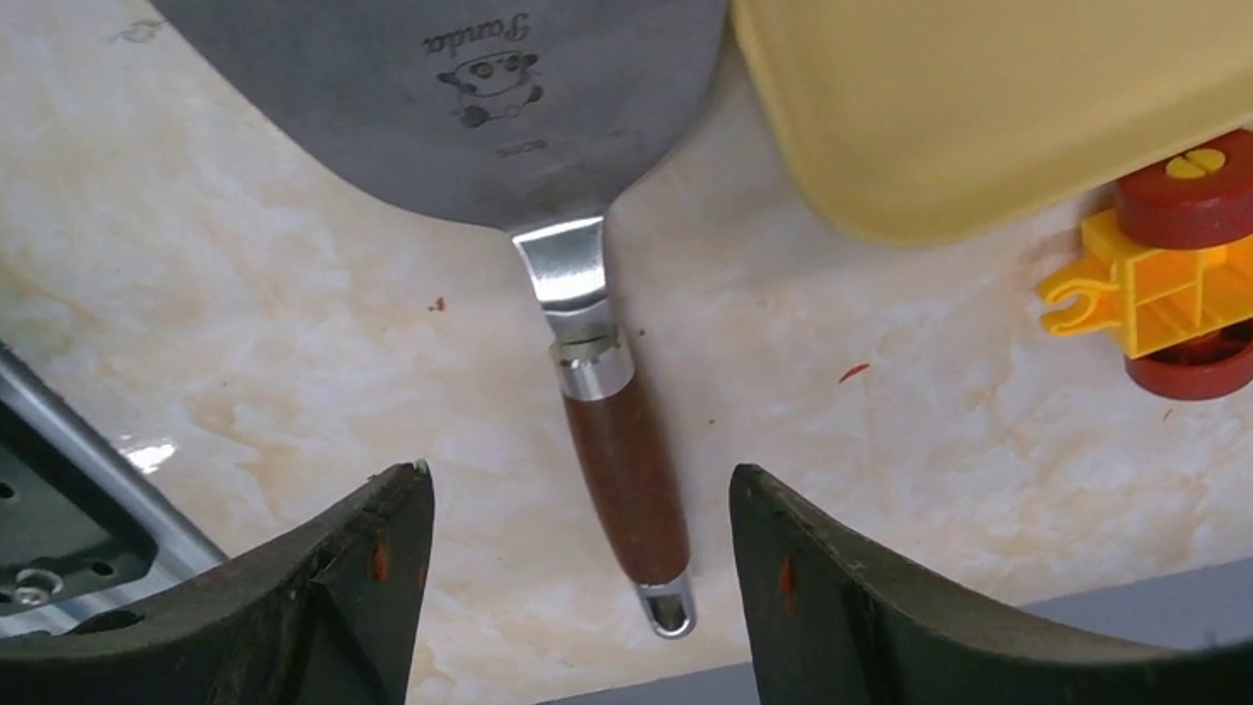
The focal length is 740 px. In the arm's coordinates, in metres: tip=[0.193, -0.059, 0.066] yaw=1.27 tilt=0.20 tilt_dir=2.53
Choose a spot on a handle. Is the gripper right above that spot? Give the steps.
Handle: pixel (612, 414)
Spot straight below the gripper: (567, 360)
Error right in the image: about 0.011 m
Error up in the image: about -0.014 m
Image right, in the arm's axes = (cos(yaw), sin(yaw)) = (cos(1.27), sin(1.27)) = (0.296, 0.955)
Image up, in the arm's axes = (-sin(yaw), cos(yaw)) = (-0.955, 0.296)
Move = error right * image right + error up * image up = 0.011 * (0.296, 0.955) + (-0.014) * (-0.955, 0.296) = (0.017, 0.006) m
Target = tip + move = (0.193, -0.059) + (0.017, 0.006) = (0.210, -0.053) m
Length of the move = sqrt(0.017^2 + 0.006^2) = 0.018 m
Lined up (within 0.02 m)? 0.018 < 0.02, so yes
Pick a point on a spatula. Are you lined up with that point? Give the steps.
Spatula: pixel (486, 91)
Spot straight below the gripper: (567, 360)
Error right in the image: about -0.015 m
Error up in the image: about 0.065 m
Image right, in the arm's axes = (cos(yaw), sin(yaw)) = (cos(1.27), sin(1.27)) = (0.296, 0.955)
Image up, in the arm's axes = (-sin(yaw), cos(yaw)) = (-0.955, 0.296)
Move = error right * image right + error up * image up = -0.015 * (0.296, 0.955) + 0.065 * (-0.955, 0.296) = (-0.067, 0.005) m
Target = tip + move = (0.193, -0.059) + (-0.067, 0.005) = (0.126, -0.054) m
Length of the move = sqrt((-0.067)^2 + 0.005^2) = 0.067 m
Lined up (within 0.02 m)? 0.067 >= 0.02, so no
